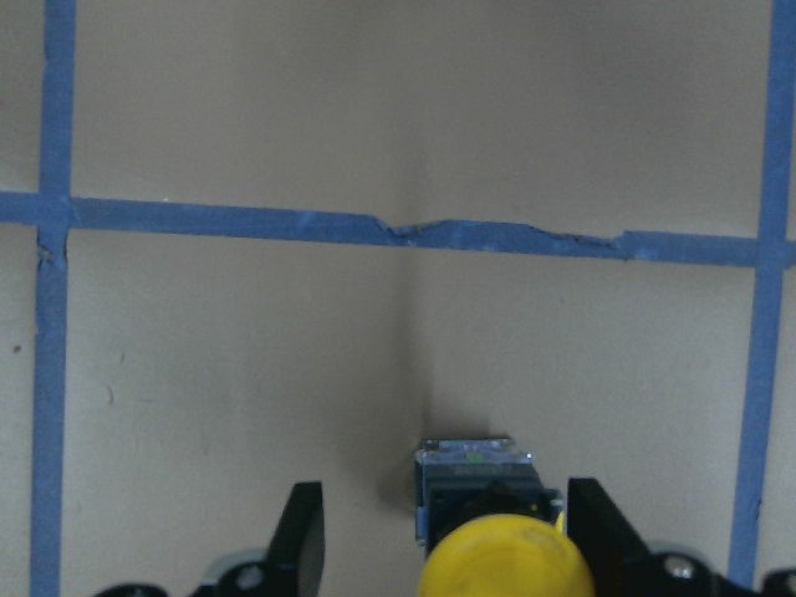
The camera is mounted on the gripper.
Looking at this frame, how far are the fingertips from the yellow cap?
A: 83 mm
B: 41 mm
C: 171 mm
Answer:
B
